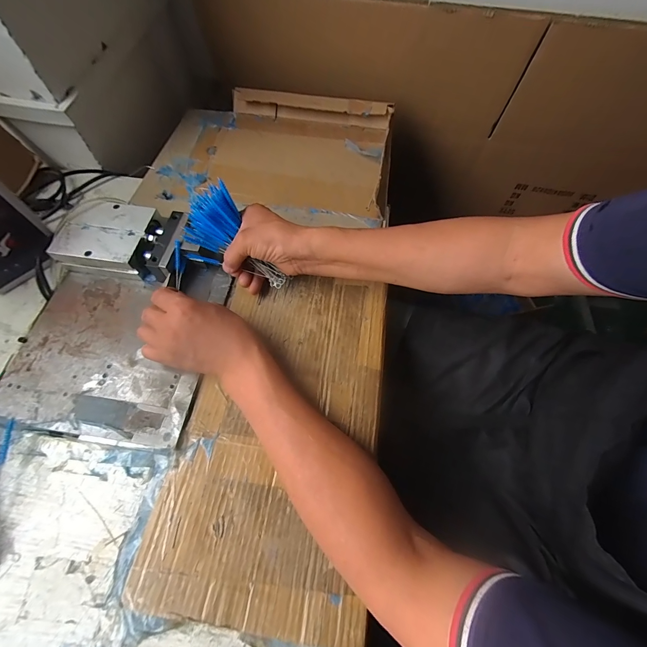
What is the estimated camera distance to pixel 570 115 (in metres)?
0.627

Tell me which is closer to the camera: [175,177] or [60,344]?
[60,344]

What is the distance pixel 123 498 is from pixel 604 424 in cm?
44.3

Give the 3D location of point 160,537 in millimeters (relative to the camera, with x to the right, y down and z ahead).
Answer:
(-158, 207, 304)

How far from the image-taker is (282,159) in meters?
0.558

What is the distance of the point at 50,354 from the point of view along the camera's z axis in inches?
15.05

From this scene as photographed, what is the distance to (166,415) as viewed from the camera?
1.150ft

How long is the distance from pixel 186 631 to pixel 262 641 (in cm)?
6.8

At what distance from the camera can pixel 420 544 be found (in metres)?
0.254

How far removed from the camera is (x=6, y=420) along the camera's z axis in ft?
1.147

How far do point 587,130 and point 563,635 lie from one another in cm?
84.4

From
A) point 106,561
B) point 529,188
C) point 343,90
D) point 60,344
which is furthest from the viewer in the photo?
point 529,188

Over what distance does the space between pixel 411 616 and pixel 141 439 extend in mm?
295

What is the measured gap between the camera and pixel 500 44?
53.0cm

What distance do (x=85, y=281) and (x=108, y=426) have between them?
0.213m

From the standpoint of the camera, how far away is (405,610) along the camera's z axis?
0.221 metres

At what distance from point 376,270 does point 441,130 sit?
0.526 metres

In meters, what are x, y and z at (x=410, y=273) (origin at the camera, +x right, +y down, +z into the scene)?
(0.099, -0.057, 0.360)

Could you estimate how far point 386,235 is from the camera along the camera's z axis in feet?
1.170

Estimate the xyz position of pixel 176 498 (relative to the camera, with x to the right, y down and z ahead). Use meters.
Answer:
(-0.149, 0.178, 0.319)

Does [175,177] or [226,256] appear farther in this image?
[175,177]

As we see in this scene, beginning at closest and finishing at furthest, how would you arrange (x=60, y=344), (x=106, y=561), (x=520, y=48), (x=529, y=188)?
(x=106, y=561) → (x=60, y=344) → (x=520, y=48) → (x=529, y=188)

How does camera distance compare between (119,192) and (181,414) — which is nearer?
(181,414)
